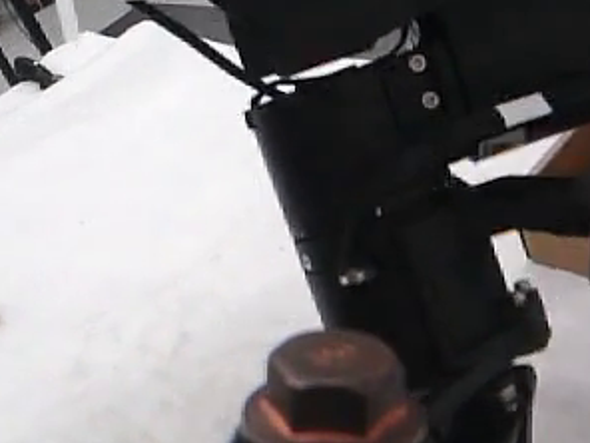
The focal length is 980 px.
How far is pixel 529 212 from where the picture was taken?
0.29m

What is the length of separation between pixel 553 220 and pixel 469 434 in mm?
68

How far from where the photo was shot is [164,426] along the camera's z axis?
47.1 cm

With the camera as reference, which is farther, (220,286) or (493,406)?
(220,286)

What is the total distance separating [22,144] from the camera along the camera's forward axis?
2.588 feet

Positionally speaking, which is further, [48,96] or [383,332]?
[48,96]

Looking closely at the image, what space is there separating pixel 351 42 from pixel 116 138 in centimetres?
48.4

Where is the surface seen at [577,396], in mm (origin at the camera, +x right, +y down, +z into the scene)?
(116, 72, 397)

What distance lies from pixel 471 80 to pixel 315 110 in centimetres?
4.6

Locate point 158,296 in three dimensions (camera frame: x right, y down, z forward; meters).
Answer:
(-0.077, 0.043, 0.559)

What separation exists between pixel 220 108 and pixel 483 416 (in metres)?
0.47

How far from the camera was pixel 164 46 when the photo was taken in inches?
33.34

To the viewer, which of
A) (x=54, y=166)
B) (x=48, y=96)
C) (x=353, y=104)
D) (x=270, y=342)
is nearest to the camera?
(x=353, y=104)

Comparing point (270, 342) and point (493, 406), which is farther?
point (270, 342)

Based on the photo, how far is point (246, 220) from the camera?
1.937 feet

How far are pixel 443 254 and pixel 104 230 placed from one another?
393 mm

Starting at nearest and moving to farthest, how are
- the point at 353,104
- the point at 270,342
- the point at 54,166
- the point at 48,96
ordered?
the point at 353,104 < the point at 270,342 < the point at 54,166 < the point at 48,96

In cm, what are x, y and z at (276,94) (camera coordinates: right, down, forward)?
(-0.6, -3.8, 29.0)

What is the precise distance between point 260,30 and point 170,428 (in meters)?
0.25

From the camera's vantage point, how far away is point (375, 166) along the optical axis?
285 millimetres

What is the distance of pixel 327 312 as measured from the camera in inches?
12.11

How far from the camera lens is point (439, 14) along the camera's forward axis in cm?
28.0

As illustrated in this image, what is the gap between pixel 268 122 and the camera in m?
0.29
